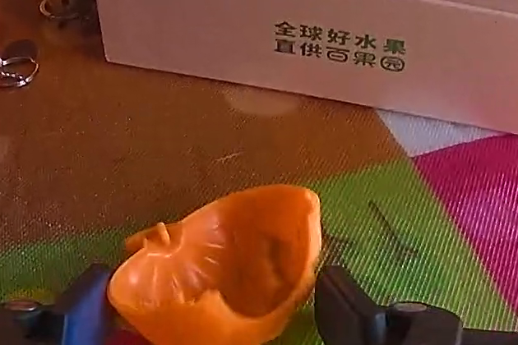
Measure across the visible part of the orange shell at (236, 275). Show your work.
Physical size ≈ 4.5 cm
Edges: (126, 321), (320, 241)
Size in pixels = √((320 − 126)² + (321 − 241)²) = 210 px
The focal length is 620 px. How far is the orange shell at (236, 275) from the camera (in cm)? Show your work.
Distance = focal length × physical size ÷ size in pixels = 620 × 4.5 ÷ 210 = 13.3 cm
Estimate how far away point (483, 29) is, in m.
0.19
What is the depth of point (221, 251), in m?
0.14
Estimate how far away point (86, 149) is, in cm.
22.1
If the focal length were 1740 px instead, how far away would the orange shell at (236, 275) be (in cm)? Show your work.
Distance = focal length × physical size ÷ size in pixels = 1740 × 4.5 ÷ 210 = 37.3 cm
